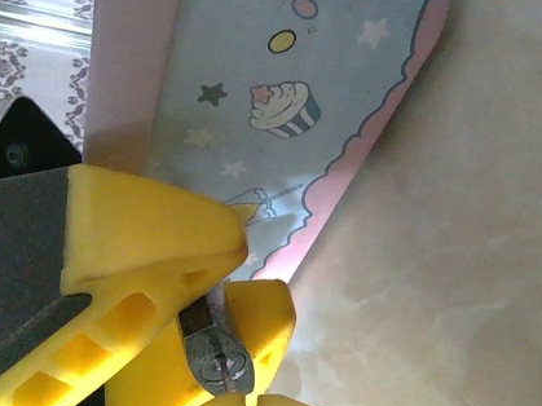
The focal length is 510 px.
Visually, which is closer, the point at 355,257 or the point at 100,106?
the point at 100,106

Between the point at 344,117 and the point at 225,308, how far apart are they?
0.182 ft

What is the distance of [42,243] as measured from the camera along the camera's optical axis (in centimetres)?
9.7

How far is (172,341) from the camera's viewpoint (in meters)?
0.127

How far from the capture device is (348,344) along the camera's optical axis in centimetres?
14.7

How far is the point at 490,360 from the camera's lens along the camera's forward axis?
9.9 centimetres

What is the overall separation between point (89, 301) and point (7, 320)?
0.015 metres

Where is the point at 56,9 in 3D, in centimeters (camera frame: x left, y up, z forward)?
(30.5, 27.4, 71.8)

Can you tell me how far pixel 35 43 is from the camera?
0.733 m

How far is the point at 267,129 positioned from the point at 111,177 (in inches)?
1.56

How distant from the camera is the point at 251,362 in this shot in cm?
11.1

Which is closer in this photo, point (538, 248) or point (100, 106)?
point (538, 248)

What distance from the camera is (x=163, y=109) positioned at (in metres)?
0.118

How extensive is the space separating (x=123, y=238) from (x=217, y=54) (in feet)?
0.149

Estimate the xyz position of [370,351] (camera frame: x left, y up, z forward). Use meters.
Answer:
(-0.027, -0.040, 0.136)

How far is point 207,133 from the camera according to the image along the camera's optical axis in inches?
4.89

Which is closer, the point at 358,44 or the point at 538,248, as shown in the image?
the point at 538,248

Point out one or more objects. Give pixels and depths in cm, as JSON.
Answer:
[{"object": "pale blue rectangular tin", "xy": [271, 58], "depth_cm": 11.5}]
